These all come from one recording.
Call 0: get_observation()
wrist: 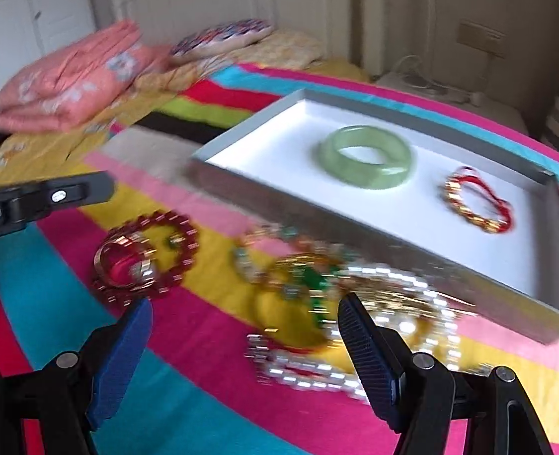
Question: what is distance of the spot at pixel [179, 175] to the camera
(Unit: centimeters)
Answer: Approximately 26.1 cm.

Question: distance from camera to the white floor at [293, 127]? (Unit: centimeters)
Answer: Approximately 30.5 cm.

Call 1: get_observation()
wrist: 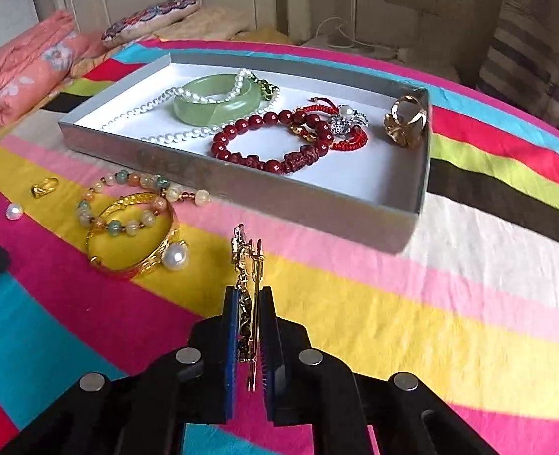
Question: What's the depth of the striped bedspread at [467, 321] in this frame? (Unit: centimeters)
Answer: Approximately 13.1 cm.

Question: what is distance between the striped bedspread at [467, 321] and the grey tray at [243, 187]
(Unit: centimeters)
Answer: Approximately 14.2 cm.

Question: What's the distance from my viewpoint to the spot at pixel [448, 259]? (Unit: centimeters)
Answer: Approximately 15.6 cm.

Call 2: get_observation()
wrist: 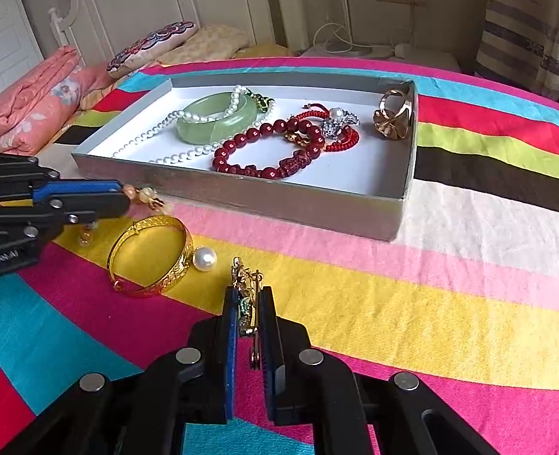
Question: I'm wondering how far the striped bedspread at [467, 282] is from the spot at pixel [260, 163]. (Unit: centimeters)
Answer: Approximately 16.6 cm.

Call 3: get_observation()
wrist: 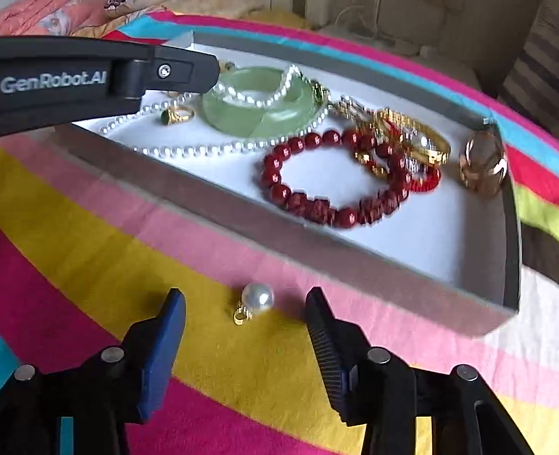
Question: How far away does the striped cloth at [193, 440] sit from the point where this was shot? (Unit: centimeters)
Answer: Approximately 9.3 cm.

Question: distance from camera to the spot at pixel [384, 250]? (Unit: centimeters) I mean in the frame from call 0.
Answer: Approximately 16.9 cm.

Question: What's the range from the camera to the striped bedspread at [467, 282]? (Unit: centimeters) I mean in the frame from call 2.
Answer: Approximately 14.0 cm.

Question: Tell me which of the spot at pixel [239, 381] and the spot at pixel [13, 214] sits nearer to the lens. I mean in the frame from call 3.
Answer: The spot at pixel [239, 381].

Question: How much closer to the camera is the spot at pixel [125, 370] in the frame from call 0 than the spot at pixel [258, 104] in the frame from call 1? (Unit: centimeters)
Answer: 16.6 cm.

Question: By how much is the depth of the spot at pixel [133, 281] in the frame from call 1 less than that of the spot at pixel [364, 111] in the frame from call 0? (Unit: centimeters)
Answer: 14.8 cm.

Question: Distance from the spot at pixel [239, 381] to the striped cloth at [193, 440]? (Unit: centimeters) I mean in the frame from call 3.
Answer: Approximately 3.1 cm.

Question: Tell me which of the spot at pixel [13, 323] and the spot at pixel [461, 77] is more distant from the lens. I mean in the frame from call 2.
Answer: The spot at pixel [461, 77].

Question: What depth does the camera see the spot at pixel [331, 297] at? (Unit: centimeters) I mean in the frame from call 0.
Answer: Approximately 15.5 cm.

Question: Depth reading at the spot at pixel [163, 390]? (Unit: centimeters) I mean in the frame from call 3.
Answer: Approximately 7.8 cm.

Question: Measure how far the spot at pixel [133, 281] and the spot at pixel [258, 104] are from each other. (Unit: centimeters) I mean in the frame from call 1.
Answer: Approximately 17.6 cm.

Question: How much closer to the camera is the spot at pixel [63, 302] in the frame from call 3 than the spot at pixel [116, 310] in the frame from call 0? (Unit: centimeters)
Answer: 4.5 cm.

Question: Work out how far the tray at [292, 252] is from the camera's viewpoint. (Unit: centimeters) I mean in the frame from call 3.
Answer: Approximately 13.7 cm.

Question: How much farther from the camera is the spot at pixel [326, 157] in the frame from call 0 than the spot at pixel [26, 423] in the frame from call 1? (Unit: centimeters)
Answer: 16.0 cm.

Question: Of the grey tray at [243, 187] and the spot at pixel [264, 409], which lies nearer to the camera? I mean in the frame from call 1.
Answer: The spot at pixel [264, 409].

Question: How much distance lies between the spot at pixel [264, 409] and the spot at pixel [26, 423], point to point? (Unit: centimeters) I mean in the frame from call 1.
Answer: Approximately 12.2 cm.

